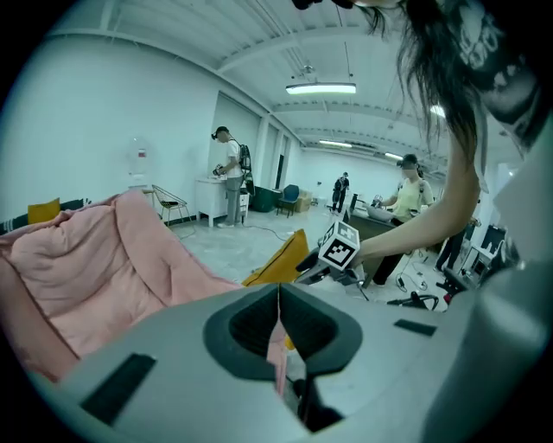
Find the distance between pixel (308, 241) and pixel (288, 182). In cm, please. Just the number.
342.9
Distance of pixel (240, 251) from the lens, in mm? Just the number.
1589
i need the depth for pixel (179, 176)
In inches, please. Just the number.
67.2
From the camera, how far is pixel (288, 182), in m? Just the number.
5.010
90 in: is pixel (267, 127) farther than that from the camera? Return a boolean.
True
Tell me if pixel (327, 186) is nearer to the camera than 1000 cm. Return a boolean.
True
